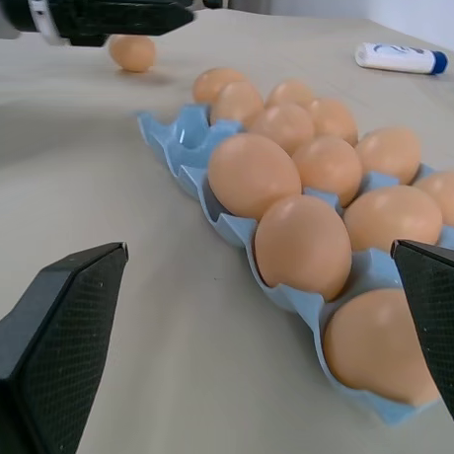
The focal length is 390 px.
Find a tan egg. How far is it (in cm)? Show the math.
Position in the image: (389, 150)
Edge pixels: (359, 141), (419, 161)
Size in pixels = sqrt((419 - 359)**2 + (161 - 141)**2) = 63 px
Actual size ~ 3.9 cm
Distance = focal length * actual size / size in pixels = 390 * 3.9 / 63 = 24.1 cm
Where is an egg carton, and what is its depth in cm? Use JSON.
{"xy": [187, 157], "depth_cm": 24.6}
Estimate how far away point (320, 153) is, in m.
0.214
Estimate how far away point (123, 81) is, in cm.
39.9
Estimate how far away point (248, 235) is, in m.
0.177
